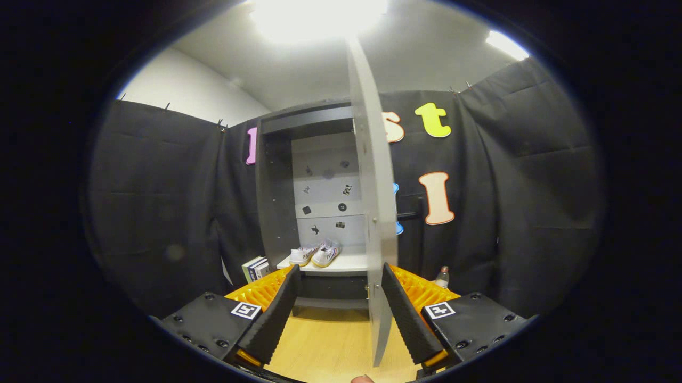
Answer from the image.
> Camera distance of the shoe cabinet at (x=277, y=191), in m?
Roughly 0.658 m.
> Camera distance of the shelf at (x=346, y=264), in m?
Roughly 0.547 m.
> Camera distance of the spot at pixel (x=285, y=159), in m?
Roughly 0.753 m.
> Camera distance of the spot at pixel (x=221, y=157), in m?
Roughly 1.098 m.
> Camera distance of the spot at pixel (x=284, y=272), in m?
Roughly 0.131 m.
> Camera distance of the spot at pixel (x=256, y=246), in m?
Roughly 1.015 m.
